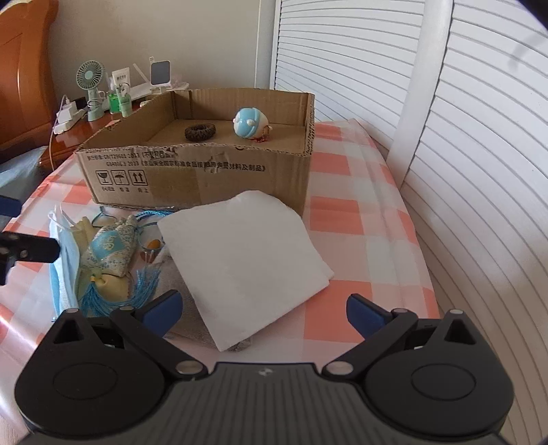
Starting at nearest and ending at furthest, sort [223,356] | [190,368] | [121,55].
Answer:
[190,368], [223,356], [121,55]

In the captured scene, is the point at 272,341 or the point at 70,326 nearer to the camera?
the point at 70,326

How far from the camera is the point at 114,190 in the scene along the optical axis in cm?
24.6

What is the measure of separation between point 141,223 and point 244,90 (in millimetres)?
285

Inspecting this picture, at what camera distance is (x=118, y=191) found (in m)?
0.245

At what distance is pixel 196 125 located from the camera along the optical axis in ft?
1.186

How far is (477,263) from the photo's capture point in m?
0.246

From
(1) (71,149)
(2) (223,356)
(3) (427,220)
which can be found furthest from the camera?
(1) (71,149)

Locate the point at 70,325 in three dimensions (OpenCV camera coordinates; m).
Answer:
(-0.078, 0.036, 0.074)

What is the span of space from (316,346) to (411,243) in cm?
15.8

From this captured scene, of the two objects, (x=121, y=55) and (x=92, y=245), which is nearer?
(x=92, y=245)

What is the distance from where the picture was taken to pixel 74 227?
21.6 centimetres

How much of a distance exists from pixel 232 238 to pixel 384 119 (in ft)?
1.322

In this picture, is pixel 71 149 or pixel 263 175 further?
pixel 71 149

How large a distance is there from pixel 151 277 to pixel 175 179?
9.7 cm

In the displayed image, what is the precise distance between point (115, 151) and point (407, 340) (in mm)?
267

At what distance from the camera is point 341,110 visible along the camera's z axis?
0.543 metres

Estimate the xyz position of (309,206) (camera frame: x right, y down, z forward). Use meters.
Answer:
(0.045, -0.031, 0.275)

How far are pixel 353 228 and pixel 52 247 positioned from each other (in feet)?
0.885

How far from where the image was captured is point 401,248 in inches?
9.31

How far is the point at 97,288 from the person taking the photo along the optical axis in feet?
0.540

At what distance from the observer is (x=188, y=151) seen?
0.203m

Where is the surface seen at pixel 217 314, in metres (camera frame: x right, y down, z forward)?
(-0.032, 0.051, 0.157)
